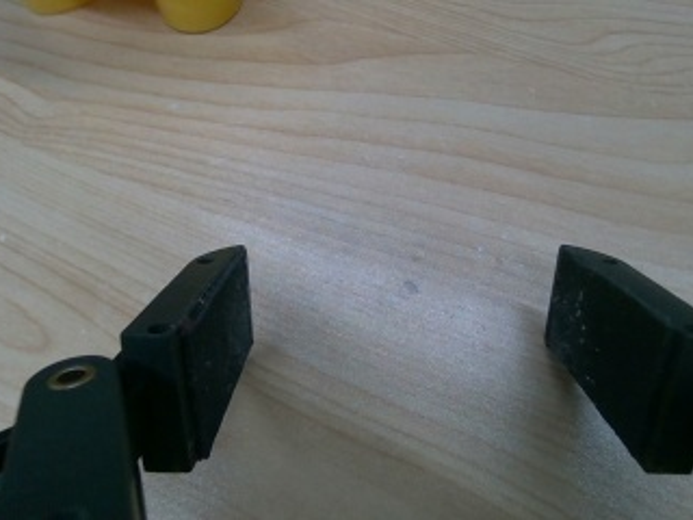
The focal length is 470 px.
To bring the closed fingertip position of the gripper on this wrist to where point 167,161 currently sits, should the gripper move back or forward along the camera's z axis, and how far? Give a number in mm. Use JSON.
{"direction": "forward", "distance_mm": 27}

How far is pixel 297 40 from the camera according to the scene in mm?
161

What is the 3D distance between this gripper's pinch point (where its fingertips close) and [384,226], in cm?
1.9

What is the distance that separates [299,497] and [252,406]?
0.02 m

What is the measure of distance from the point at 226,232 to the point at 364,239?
0.04 m

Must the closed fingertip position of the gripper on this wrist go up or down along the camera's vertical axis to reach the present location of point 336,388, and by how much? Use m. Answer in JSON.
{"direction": "down", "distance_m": 0.022}

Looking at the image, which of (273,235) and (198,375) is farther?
(273,235)

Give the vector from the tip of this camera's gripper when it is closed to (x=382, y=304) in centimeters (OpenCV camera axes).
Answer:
(-0.4, 0.4, 0.0)

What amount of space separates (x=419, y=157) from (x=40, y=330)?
10.7 centimetres

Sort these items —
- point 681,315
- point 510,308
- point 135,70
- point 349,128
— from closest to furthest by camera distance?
point 681,315 < point 510,308 < point 349,128 < point 135,70

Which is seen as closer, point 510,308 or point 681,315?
point 681,315

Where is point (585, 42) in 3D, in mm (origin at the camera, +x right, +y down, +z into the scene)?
(78, -71, 150)

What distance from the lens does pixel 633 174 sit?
12.4 centimetres

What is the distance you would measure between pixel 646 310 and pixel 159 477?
0.313ft

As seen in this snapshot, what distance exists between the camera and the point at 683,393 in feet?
0.20

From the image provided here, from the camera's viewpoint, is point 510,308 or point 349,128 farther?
point 349,128

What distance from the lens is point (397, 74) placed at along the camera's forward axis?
0.15 meters

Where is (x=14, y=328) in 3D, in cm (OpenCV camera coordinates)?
(-8.1, 1.7, 11.7)

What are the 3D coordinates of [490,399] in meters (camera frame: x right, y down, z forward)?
(0.031, 0.030, 0.100)

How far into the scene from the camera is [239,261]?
3.49 inches

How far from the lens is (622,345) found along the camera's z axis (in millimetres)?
70

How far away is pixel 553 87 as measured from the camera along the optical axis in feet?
0.47

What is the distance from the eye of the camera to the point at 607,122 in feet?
0.44

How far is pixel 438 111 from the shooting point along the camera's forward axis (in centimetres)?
14.0

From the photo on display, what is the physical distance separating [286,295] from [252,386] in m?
0.02

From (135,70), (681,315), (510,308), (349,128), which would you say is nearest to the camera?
(681,315)

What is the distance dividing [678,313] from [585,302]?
0.02 meters
